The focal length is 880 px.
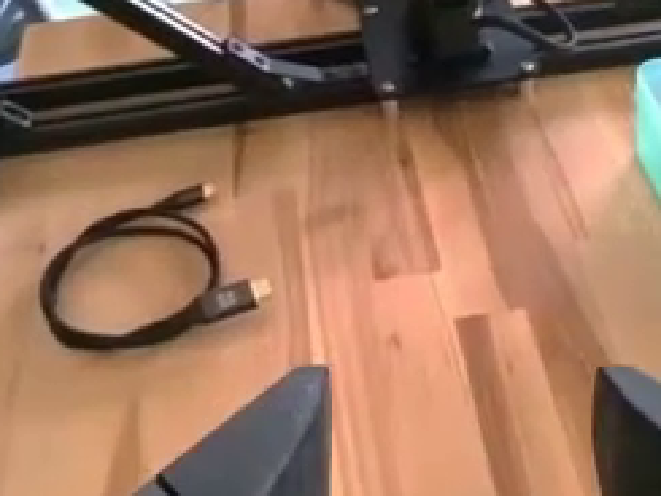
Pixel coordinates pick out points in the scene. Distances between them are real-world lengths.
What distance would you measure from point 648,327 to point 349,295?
0.605 feet

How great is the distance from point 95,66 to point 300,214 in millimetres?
257

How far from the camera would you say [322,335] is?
538 mm

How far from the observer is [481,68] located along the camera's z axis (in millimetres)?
667

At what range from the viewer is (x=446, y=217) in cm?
59.3

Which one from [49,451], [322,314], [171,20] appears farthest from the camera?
[171,20]

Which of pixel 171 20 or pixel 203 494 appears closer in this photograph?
pixel 203 494

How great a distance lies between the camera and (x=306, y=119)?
0.681 m

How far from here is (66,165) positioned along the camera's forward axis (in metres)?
0.678

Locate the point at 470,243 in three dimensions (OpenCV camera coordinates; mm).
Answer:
(93, -3, 573)

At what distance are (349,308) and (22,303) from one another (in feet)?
0.707

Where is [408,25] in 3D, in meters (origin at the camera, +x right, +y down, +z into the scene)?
(0.063, -0.175, 0.684)

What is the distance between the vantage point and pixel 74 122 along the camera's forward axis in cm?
68.7

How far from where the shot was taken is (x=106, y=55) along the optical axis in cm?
75.6

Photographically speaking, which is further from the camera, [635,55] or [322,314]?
[635,55]

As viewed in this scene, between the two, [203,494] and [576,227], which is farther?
[576,227]

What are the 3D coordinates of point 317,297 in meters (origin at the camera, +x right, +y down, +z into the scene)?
(-0.007, 0.032, 0.558)

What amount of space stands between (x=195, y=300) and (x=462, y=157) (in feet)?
0.726

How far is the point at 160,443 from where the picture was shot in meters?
0.500

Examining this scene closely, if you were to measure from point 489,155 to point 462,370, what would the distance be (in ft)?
0.621

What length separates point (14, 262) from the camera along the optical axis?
612 mm

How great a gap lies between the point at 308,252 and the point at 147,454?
0.169 m

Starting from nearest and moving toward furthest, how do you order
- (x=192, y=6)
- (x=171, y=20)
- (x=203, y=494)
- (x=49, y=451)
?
(x=203, y=494), (x=49, y=451), (x=171, y=20), (x=192, y=6)
